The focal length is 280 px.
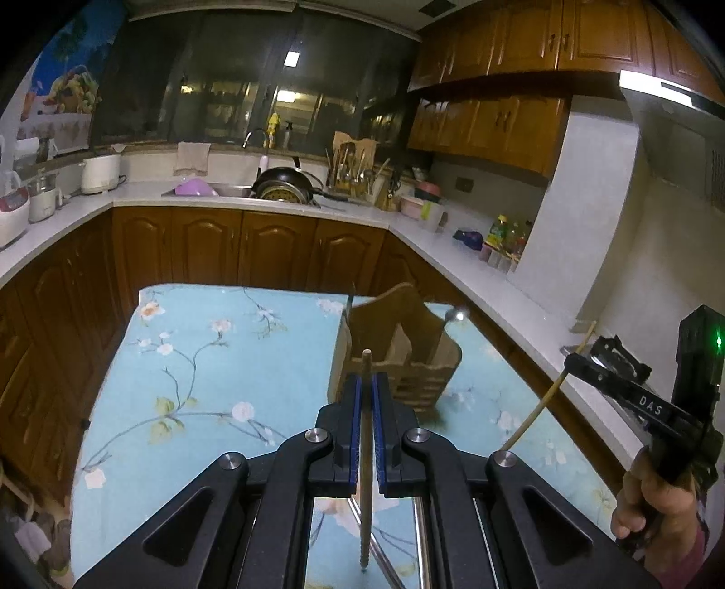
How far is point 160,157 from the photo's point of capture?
121.6cm

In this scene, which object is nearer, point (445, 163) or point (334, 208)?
point (334, 208)

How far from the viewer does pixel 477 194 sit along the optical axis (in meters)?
1.547

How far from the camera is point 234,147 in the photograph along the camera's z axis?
1365 millimetres

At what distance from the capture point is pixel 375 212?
157.6cm

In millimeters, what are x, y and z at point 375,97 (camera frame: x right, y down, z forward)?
(65, -1508, 1592)

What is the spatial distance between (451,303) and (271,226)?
852 millimetres

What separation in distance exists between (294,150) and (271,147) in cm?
20.8

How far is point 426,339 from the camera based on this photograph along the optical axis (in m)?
0.362

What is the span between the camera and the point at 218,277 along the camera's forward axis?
1.219 meters

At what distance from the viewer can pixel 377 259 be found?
147.5 centimetres

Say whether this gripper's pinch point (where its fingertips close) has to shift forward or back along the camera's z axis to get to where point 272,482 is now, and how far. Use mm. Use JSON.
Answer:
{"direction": "back", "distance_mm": 75}

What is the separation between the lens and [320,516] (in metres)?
0.239

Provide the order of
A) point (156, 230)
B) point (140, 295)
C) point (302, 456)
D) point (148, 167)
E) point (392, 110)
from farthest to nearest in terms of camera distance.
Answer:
point (392, 110) > point (148, 167) > point (156, 230) > point (140, 295) > point (302, 456)

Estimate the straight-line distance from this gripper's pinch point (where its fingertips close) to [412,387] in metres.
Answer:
0.214

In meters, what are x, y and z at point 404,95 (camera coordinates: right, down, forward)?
(0.283, -1.582, 1.628)

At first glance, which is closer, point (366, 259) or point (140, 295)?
point (140, 295)

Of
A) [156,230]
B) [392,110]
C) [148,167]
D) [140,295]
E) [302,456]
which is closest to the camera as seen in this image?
[302,456]

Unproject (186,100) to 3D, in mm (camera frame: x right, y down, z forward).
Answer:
(-1201, -1380, 1173)

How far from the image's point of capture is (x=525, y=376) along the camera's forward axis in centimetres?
59.8

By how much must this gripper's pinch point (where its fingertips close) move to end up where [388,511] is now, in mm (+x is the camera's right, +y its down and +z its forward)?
(25, 198, 130)

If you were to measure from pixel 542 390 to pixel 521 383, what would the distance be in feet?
0.253

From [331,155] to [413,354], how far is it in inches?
59.48

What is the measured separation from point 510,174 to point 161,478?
1618 millimetres

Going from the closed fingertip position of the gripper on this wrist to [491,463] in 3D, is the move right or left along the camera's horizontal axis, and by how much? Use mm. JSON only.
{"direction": "right", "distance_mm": 34}

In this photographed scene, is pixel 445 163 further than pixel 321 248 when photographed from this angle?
Yes

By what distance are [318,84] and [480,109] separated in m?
1.098
